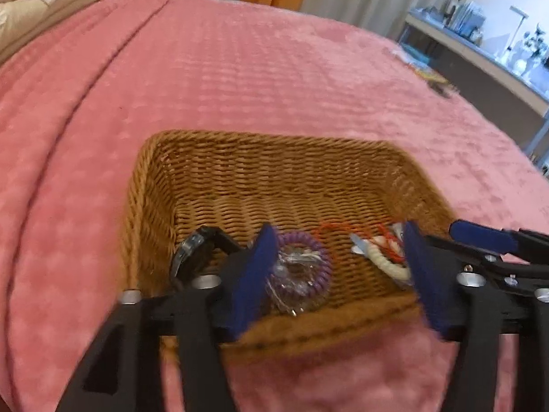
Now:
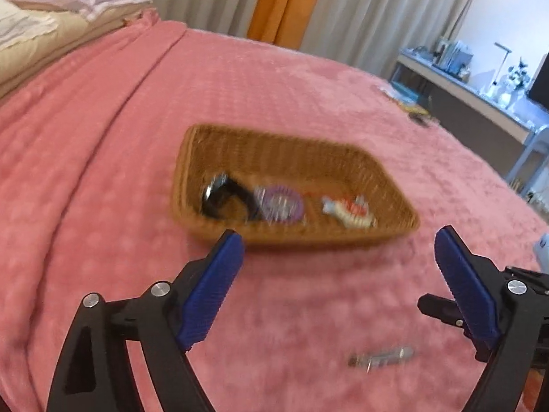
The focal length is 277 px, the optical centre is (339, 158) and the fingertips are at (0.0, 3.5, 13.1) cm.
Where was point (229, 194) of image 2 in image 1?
[213, 248]
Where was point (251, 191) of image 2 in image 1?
[246, 240]
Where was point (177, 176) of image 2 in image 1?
[128, 231]
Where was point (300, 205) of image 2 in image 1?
[321, 260]
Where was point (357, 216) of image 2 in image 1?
[402, 260]
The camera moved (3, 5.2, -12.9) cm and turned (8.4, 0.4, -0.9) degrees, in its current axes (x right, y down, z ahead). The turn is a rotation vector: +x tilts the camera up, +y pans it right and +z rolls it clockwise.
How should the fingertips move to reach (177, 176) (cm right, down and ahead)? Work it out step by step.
Same point in image 1: (128, 231)
Lens distortion: too large to triangulate
Depth ≈ 24.3 cm
Right of the camera ≈ -16.2 cm
Down from the camera ≈ 1.7 cm
From the fingertips = (right, down, depth) - fingertips = (-16.2, 1.7, 24.3) - (0.0, 3.5, 13.1) = (-16.2, -1.8, 11.2) cm
Between the fingers? no
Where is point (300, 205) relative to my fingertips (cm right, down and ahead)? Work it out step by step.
Same point in image 1: (321, 260)
Lens distortion: small
Without the rotation = (321, 260) rotated by (-8.4, -0.4, 0.9) degrees = (316, 309)
Shift in y = 309 - 205 = 104 px
Pixels from centre = 309 - 158 = 151 px
Depth = (focal length · move down - pixels from centre · move ahead) / shift = (277 · 5.2 - 151 · (-12.9)) / 104 = (1440.4 - (-1947.9)) / 104 = 3388.3 / 104 = 32.6 cm
Right of the camera = (x - centre x) · depth / focal length = (300 - 339) · 32.6 / 277 = -4.6 cm
Down from the camera = (y - centre y) · depth / focal length = (205 - 158) · 32.6 / 277 = 5.5 cm
From the fingertips = (right, down, depth) - fingertips = (-4.6, 5.5, 32.6) - (0.0, 3.5, 13.1) = (-4.6, 2.0, 19.5) cm
Between the fingers? no
